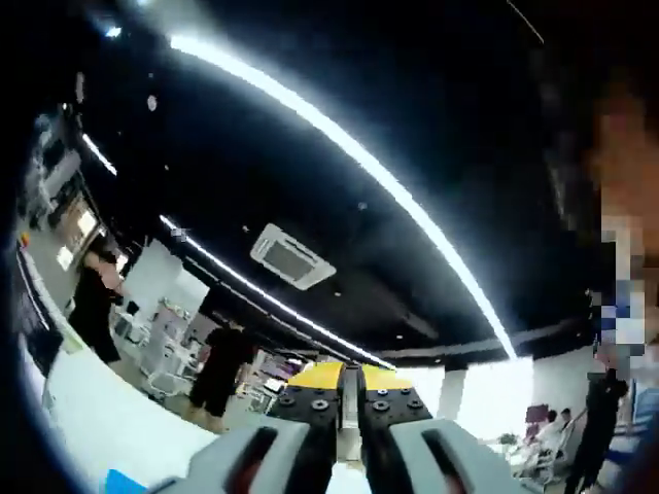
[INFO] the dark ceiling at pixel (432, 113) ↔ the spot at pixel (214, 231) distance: 9.8 feet
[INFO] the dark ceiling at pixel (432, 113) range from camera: 3.6 feet
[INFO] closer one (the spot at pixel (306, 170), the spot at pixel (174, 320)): The spot at pixel (306, 170)
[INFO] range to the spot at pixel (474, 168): 4.3 feet
